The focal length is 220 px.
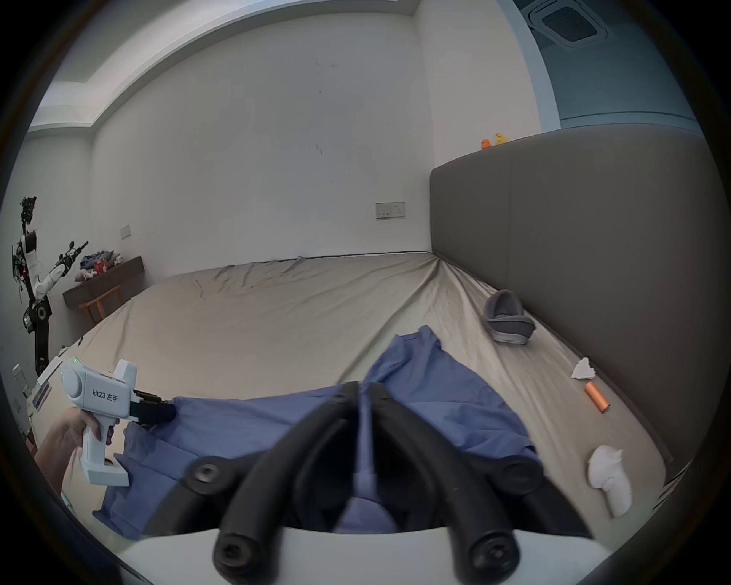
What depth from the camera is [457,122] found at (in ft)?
2.505

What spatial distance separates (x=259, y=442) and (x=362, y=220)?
1.185 metres

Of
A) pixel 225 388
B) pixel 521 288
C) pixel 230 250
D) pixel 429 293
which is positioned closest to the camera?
pixel 225 388

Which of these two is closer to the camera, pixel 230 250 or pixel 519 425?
pixel 519 425

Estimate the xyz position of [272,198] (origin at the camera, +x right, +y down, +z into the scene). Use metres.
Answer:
(-0.554, -0.559, 1.134)

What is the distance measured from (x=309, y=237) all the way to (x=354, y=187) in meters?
0.398

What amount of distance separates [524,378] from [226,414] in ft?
1.762

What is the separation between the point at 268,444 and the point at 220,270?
1.282 metres

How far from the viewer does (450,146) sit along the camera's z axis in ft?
2.921

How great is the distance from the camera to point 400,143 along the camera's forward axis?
3.471ft

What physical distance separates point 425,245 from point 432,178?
1.351 feet

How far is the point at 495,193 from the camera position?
56.9cm

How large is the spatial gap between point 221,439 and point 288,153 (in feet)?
4.379

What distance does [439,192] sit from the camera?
1.011 m

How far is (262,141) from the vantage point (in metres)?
0.990

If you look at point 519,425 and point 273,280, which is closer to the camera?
point 519,425

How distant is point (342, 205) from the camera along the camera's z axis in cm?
118.4

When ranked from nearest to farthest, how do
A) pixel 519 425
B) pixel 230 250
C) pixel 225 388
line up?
pixel 519 425
pixel 225 388
pixel 230 250

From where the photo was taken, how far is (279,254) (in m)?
1.265

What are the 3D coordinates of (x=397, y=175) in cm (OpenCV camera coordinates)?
(18.5, -68.5, 113.4)

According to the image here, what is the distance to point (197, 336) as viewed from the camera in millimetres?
513

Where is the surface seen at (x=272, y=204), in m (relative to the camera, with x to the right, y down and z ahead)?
(-0.555, -0.529, 1.145)

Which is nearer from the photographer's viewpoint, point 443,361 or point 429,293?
point 443,361
